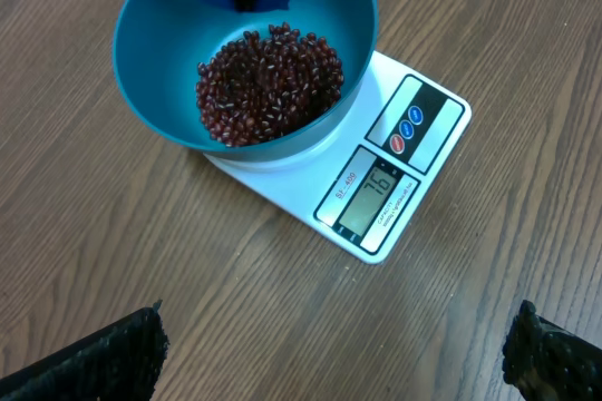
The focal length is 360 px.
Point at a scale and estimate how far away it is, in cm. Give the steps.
Position in the image: (349, 185)
Edges: (291, 214), (390, 59)
Apparent span = √((390 − 291)² + (214 − 59)²) = 184 px
Real span ≈ 15.1 cm
Distance = focal length × real span / apparent span = 360 × 15.1 / 184 = 29.5 cm
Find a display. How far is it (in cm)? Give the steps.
Position in the image: (357, 217)
Edges: (349, 229), (385, 172)
Apparent span = √((385 − 349)² + (229 − 172)²) = 67 px
Real span ≈ 5.1 cm
Distance = focal length × real span / apparent span = 360 × 5.1 / 67 = 27.4 cm
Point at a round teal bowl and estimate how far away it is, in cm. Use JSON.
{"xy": [174, 32], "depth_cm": 26.7}
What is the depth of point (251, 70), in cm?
27.4
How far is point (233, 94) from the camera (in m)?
0.270
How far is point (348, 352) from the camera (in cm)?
26.4
